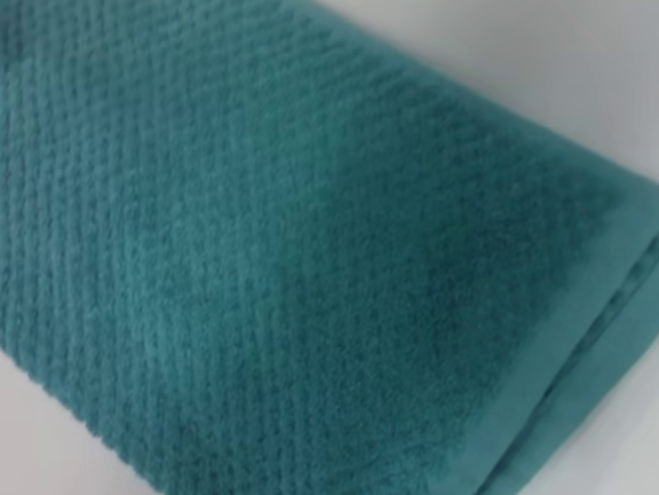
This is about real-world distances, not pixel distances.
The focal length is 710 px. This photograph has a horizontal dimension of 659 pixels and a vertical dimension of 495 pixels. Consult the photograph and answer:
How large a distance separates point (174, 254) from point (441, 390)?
0.370 feet

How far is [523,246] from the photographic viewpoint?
0.26m

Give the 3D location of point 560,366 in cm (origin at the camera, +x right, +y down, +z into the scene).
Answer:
(8.1, 4.2, 25.4)

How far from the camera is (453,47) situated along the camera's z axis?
26.0 centimetres

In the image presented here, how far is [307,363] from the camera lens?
0.868 feet

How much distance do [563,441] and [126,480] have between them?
0.547ft

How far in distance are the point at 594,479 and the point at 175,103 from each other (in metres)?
0.21

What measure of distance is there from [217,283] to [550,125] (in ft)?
0.45

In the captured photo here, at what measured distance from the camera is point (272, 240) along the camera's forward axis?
26.9cm

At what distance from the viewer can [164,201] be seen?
27.7 cm

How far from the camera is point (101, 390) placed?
0.912 feet

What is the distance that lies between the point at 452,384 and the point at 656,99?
12.3 centimetres

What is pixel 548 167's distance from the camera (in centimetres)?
25.4

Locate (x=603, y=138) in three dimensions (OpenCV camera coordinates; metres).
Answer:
(0.097, -0.039, 0.256)

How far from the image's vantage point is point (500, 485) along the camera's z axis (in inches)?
10.06

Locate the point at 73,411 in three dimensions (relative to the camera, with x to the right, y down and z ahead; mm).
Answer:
(-101, 65, 280)

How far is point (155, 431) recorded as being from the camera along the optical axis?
10.76 inches

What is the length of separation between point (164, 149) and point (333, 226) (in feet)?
0.24
